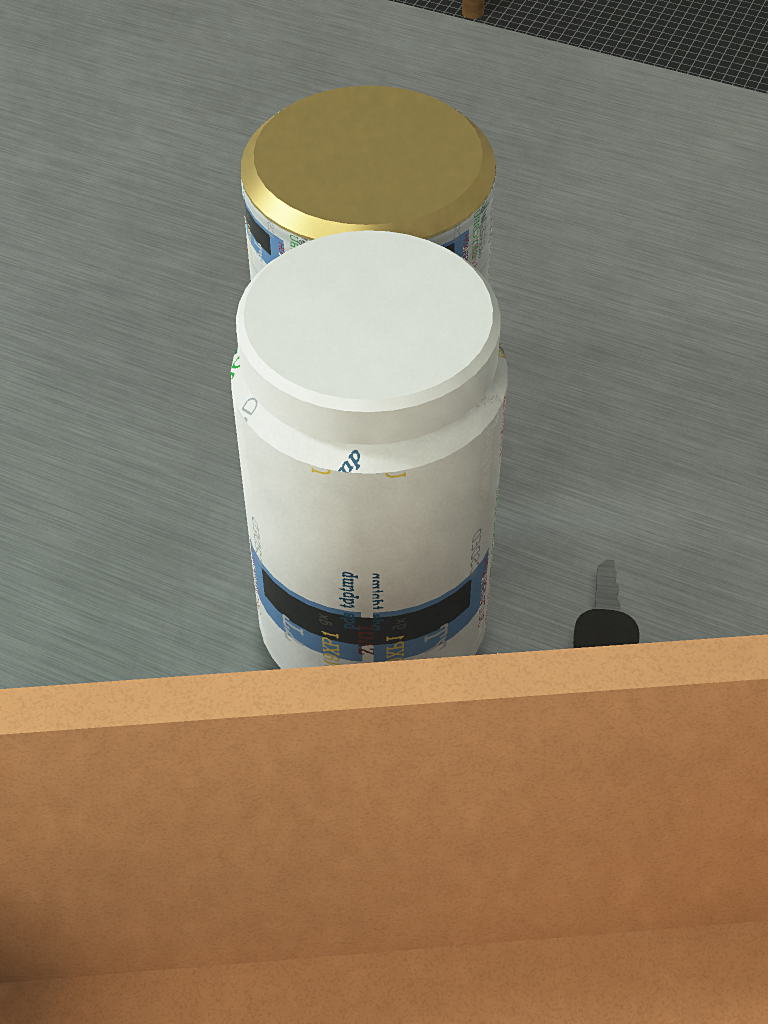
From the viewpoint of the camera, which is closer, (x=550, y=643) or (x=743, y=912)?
(x=743, y=912)

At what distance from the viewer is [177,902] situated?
34.7cm

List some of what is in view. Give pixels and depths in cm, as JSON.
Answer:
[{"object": "key", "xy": [605, 615], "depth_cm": 44.8}]

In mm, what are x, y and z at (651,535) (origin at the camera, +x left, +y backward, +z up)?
(-86, -472, -8)

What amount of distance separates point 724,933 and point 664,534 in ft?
0.45

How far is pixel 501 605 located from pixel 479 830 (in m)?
0.13

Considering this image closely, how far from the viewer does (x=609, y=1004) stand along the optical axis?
0.37 meters

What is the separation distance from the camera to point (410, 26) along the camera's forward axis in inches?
26.11

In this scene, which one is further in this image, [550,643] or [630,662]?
[550,643]

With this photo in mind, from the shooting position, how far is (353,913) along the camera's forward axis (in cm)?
36.0

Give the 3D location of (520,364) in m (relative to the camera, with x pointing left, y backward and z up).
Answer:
(-0.049, -0.522, 0.053)

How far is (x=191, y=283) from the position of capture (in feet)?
1.81

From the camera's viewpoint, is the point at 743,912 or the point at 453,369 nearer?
the point at 453,369

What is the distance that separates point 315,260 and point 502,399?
5.8 cm

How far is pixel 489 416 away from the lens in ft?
1.17

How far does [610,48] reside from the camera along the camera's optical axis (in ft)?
5.93

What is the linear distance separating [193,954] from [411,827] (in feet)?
0.26

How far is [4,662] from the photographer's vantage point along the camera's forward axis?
0.44 m
